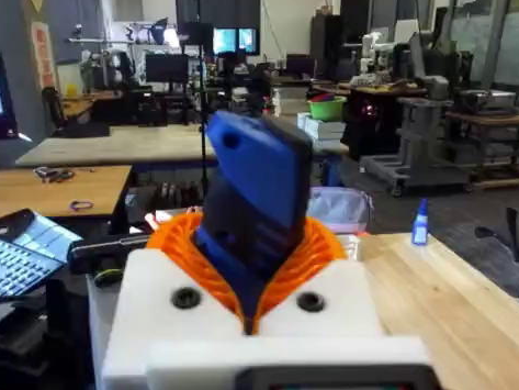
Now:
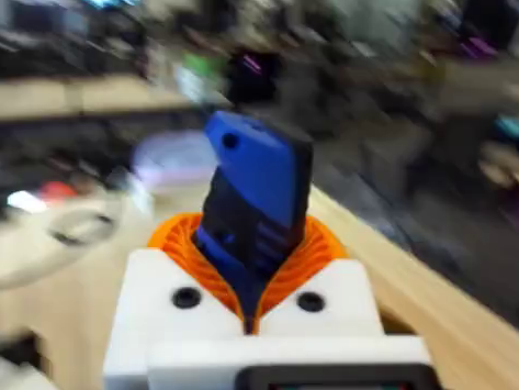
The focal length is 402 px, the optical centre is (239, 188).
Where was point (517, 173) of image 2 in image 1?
out of view
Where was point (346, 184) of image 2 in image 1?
[483, 249]
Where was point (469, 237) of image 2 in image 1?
out of view
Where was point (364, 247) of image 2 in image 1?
out of view
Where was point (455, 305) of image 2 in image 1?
out of view
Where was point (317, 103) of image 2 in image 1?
[449, 158]
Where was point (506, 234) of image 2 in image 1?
out of view
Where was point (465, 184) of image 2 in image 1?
out of view
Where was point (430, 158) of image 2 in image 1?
out of view
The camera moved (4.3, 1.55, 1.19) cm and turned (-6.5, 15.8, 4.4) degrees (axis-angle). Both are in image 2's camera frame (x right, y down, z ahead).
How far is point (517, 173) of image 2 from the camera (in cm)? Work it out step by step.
Same point in image 1: out of view, so can't triangulate
Estimated depth ≈ 280.6 cm
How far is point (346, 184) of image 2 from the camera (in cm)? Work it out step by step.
Same point in image 1: (483, 249)
Lens distortion: small
Corrected for the turn = (483, 249) rotated by (6.5, -15.8, -4.4) degrees = (351, 186)
Shift in x = 351 − 346 = 5 px, too small to triangulate
Estimated depth ≈ 289.0 cm
